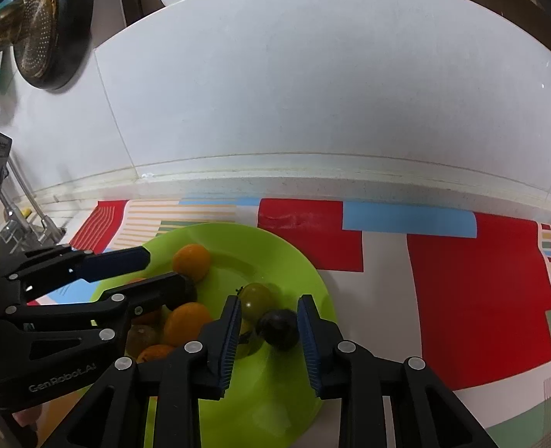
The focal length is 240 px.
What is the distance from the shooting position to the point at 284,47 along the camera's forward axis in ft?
0.54

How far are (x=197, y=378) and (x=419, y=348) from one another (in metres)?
0.15

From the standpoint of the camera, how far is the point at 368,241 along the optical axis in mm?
213

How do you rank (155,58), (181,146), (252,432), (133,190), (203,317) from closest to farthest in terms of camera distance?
(252,432) < (203,317) < (155,58) < (181,146) < (133,190)

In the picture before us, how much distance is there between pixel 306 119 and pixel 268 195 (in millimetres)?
90

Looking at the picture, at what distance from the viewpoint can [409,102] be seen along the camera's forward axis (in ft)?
0.56

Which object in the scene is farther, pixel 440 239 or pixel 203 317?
pixel 440 239

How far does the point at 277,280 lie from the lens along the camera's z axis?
0.585 feet

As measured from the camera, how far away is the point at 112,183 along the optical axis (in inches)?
12.02

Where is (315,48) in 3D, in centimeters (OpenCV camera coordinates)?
(3.5, -14.9, 16.0)

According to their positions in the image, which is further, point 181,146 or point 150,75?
point 181,146

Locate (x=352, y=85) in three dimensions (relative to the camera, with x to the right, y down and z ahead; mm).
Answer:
(68, -122, 176)

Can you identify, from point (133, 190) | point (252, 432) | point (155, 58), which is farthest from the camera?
point (133, 190)

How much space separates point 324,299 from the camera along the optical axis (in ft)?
0.51

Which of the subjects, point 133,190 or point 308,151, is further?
point 133,190

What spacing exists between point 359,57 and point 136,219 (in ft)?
1.03

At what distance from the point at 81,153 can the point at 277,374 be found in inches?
16.46

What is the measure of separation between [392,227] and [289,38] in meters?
0.20

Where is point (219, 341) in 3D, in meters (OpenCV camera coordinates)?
(-0.020, 0.043, 0.079)

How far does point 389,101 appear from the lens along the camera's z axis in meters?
0.18

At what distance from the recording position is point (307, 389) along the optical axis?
112 millimetres

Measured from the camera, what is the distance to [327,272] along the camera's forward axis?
19.5 centimetres

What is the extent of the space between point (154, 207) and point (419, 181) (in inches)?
12.36
